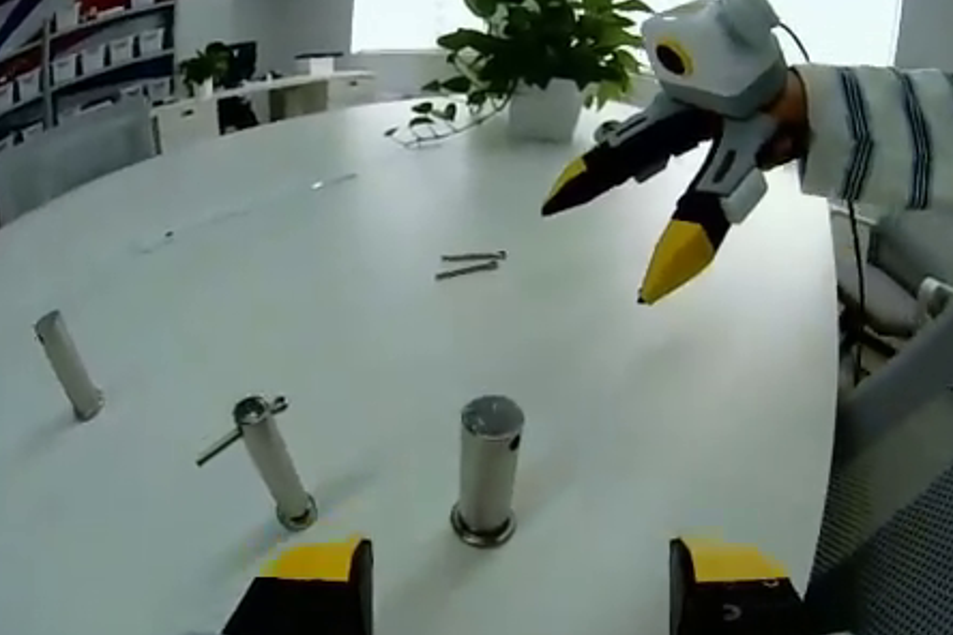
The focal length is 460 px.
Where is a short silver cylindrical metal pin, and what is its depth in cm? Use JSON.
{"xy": [490, 434], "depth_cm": 13.3}
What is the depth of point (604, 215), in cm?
48.1
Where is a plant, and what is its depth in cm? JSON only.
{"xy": [209, 63], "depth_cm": 206.1}
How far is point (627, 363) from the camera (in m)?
0.271
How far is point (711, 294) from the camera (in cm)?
35.9
